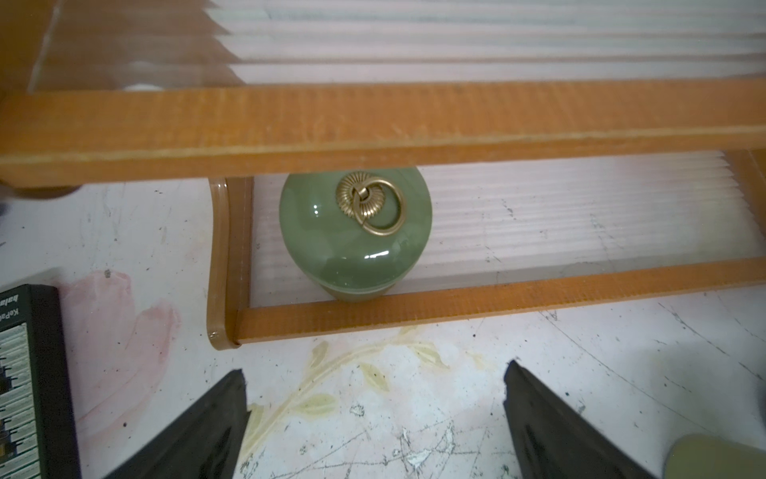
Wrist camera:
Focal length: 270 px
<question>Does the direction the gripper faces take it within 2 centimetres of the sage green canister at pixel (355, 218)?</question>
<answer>no</answer>
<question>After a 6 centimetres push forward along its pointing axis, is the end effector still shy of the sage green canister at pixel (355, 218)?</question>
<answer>no</answer>
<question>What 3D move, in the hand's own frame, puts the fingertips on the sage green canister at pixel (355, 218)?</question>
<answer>left 1.0 centimetres; up 4.1 centimetres; forward 4.4 centimetres</answer>
